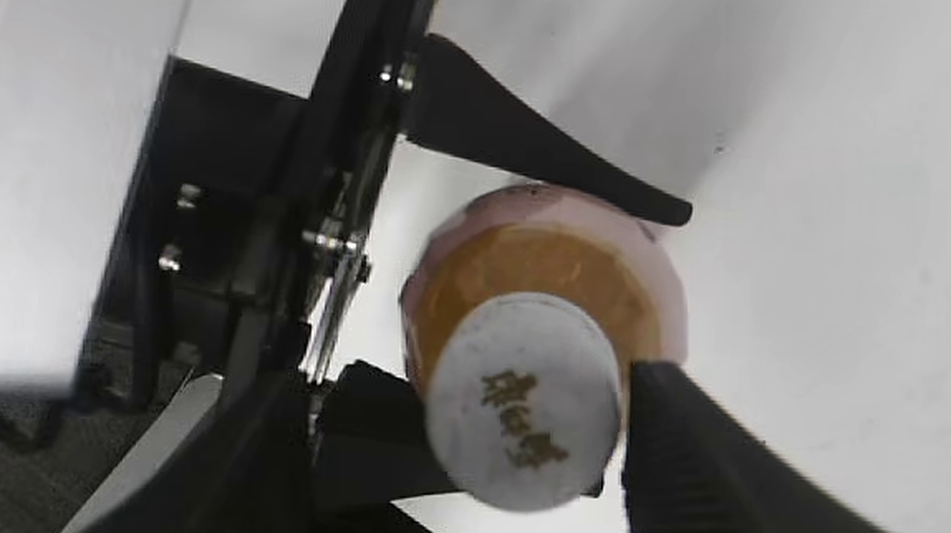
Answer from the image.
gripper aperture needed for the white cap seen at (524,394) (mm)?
29 mm
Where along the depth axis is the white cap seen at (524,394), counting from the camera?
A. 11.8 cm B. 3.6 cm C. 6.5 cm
A. 11.8 cm
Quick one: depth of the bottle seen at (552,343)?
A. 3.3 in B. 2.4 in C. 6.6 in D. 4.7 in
D. 4.7 in
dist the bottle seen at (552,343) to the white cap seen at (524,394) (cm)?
0.9 cm
